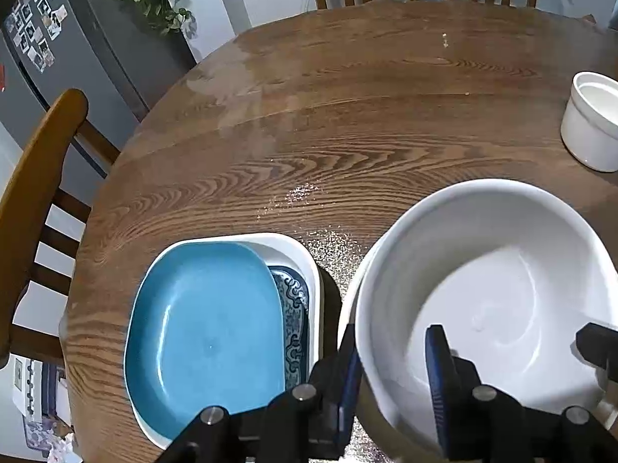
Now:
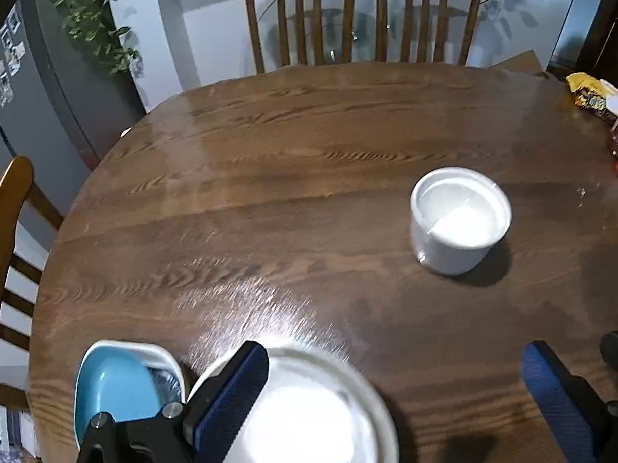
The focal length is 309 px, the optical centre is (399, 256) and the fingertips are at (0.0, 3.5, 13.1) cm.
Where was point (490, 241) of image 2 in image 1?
out of view
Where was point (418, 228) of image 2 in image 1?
[583, 114]
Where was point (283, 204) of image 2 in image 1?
[419, 99]
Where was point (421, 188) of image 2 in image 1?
[577, 83]
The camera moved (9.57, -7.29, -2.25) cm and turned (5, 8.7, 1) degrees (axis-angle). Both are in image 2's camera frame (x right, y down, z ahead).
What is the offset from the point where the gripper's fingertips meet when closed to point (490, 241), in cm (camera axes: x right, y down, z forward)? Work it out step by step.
In image 1: out of view, so can't triangulate
Depth by eye ≈ 23.1 cm
Right of the camera ≈ 7.0 cm
Down from the camera ≈ -1.2 cm
Offset = (right, down, depth) - fingertips = (7.0, -1.2, 23.1) - (0.0, 3.5, 13.1) = (7.0, -4.7, 10.0) cm
If I closed now, would that point be between the fingertips? no
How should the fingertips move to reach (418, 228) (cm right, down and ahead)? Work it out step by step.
In image 1: (583, 114)
Lens distortion: too large to triangulate
Depth by eye ≈ 24.2 cm
Right of the camera = (x - centre x) × depth / focal length = (418 - 399) × 24.2 / 309 = 1.5 cm
Down from the camera = (y - centre y) × depth / focal length = (228 - 256) × 24.2 / 309 = -2.2 cm
Offset = (right, down, depth) - fingertips = (1.5, -2.2, 24.2) - (0.0, 3.5, 13.1) = (1.5, -5.7, 11.1) cm
If I closed now, would that point be between the fingertips? no
